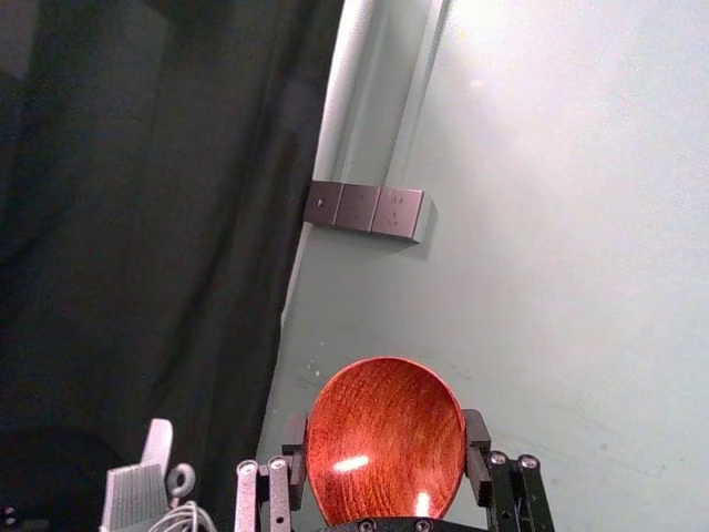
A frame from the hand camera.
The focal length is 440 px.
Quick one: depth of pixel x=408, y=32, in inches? Roughly 33.3 inches.
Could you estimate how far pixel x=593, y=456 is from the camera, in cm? Roughly 58.5 centimetres.
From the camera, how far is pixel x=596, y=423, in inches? Roughly 23.2 inches.
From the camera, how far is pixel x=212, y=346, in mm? Roughly 865 millimetres.
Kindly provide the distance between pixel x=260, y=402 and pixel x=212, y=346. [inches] Roughly 6.0 inches.
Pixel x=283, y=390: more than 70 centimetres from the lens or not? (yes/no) Yes.
